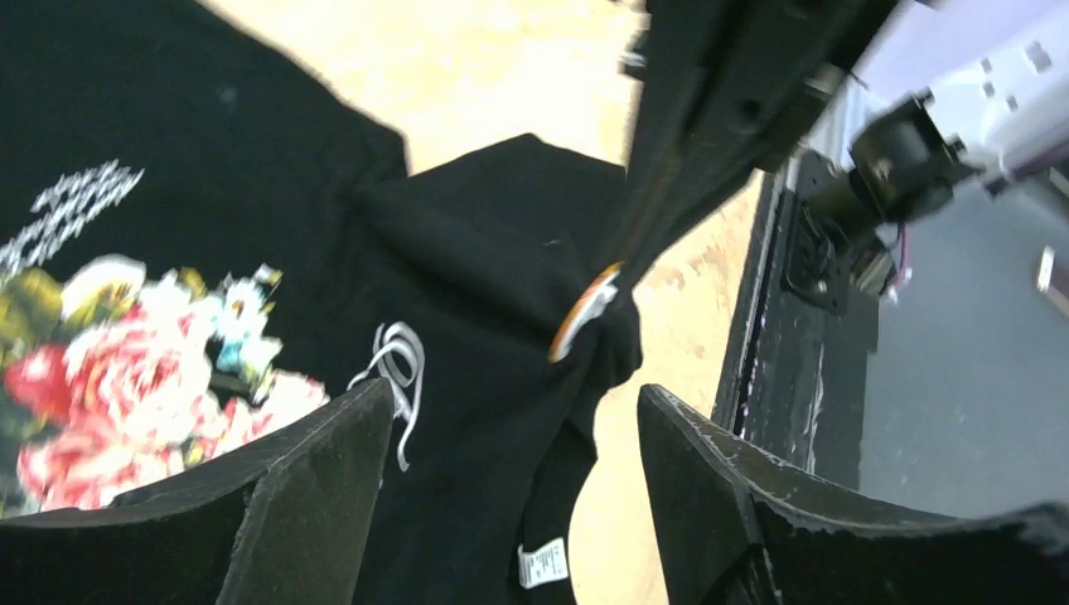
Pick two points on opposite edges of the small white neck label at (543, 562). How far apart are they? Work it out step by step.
Actual span ≈ 3.0 cm
Edge pixels: (518, 568), (566, 558)
Apparent span = √((566 - 518)² + (568 - 558)²) = 49 px
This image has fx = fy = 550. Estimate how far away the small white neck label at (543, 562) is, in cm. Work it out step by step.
Depth = focal length · actual span / apparent span = 550 · 3.0 / 49 = 33.7 cm
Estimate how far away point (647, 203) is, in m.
0.18
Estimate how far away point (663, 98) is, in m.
0.17
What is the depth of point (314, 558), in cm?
9.5
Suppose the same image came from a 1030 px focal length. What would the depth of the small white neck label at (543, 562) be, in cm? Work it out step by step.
Depth = focal length · actual span / apparent span = 1030 · 3.0 / 49 = 63.1 cm
